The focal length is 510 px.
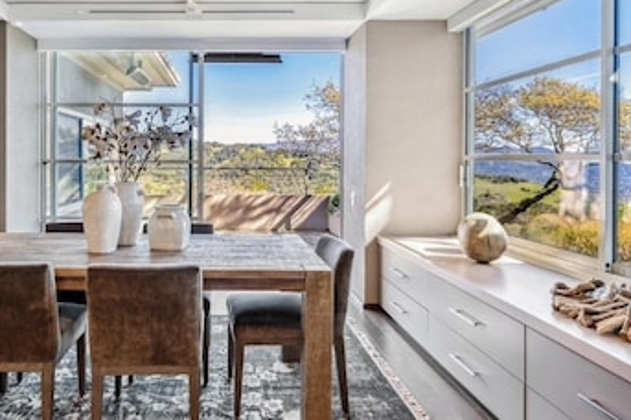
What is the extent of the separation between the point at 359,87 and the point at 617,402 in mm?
3129

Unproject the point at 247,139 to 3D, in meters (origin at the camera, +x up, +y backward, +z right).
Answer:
(0.72, -5.05, -0.72)

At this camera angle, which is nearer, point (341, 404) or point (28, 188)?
point (341, 404)

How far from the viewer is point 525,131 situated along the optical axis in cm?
374

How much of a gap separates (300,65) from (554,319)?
351cm

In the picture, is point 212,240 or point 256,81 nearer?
point 212,240

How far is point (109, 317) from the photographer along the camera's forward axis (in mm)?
1995

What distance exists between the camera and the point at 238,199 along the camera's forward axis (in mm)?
5229

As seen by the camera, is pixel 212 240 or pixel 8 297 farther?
pixel 212 240

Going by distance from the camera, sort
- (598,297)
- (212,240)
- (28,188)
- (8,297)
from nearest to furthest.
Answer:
(8,297)
(598,297)
(212,240)
(28,188)

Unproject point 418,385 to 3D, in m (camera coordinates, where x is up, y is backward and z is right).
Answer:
(-0.95, -3.04, 0.53)

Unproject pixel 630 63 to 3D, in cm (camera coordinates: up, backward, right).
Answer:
(75, -281, 153)

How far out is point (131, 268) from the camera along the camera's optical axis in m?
1.94

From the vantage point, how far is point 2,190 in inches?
157

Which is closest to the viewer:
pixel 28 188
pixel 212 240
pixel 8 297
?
pixel 8 297

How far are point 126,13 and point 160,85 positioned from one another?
97 cm

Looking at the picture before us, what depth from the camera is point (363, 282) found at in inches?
179

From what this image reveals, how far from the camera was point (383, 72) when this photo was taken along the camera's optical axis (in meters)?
4.34

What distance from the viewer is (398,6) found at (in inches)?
156

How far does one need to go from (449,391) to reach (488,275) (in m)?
0.66

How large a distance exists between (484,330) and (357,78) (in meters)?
2.55

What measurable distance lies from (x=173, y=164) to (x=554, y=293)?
350 centimetres

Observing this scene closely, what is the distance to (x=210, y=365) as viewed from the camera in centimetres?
309
